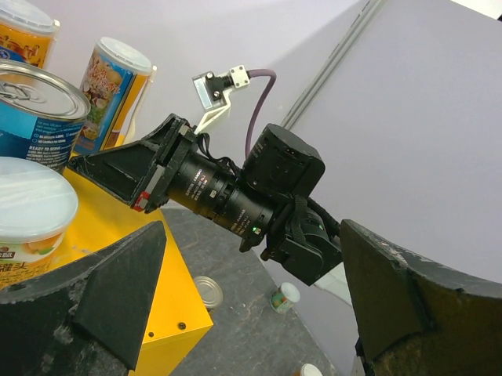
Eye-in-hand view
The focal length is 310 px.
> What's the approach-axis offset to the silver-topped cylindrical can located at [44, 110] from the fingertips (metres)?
0.128 m
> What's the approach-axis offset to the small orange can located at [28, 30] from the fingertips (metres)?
0.210 m
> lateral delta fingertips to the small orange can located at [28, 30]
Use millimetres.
205 mm left
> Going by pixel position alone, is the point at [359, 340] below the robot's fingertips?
yes
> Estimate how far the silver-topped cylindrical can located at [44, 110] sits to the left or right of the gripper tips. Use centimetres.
17.0 cm left
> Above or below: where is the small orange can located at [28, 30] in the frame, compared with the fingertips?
above
